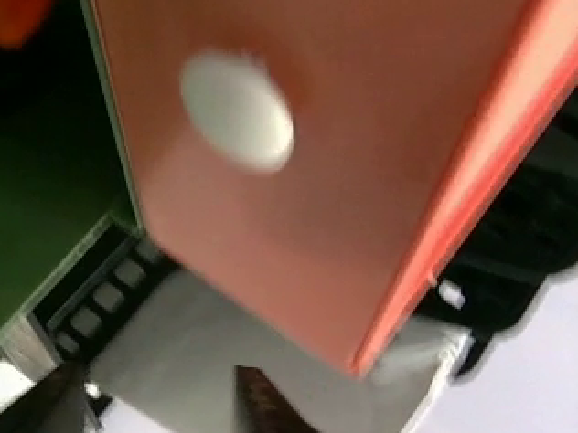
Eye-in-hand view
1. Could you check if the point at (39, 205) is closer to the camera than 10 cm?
No.
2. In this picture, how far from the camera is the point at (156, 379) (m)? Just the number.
0.41
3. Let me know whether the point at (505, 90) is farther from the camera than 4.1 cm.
Yes.
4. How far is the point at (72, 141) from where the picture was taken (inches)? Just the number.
9
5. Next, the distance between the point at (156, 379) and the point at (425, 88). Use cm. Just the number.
35
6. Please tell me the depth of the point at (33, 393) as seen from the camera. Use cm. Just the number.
11
